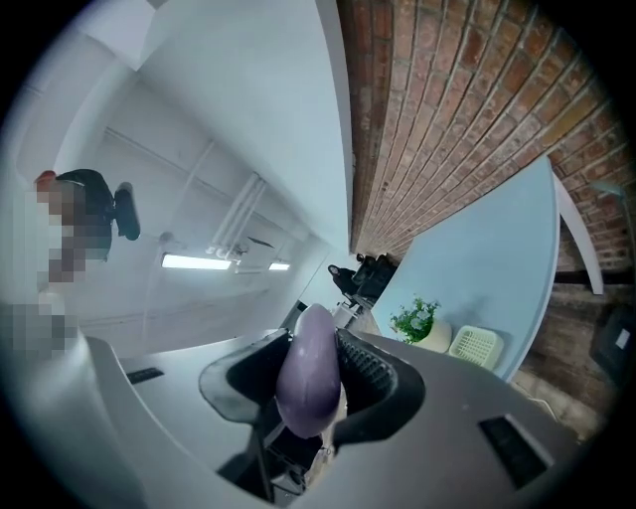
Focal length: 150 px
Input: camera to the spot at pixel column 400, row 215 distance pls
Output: 1.089 m
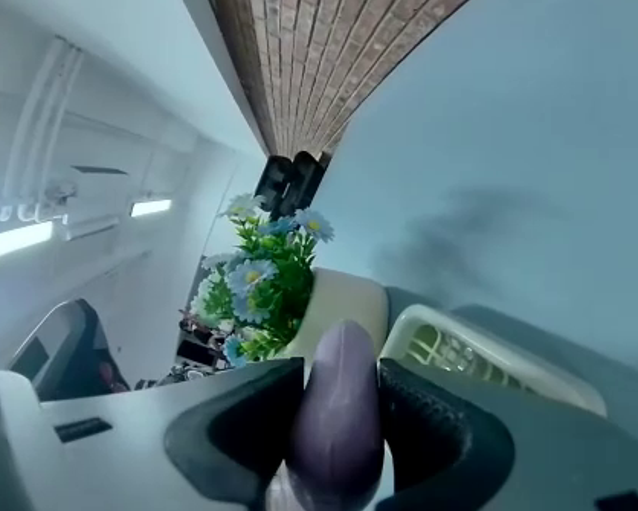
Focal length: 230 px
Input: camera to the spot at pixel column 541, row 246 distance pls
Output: 0.094 m
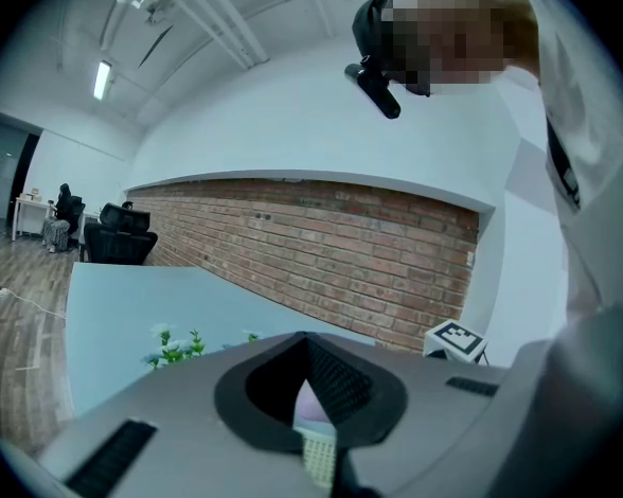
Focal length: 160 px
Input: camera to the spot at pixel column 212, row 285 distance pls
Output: 0.780 m
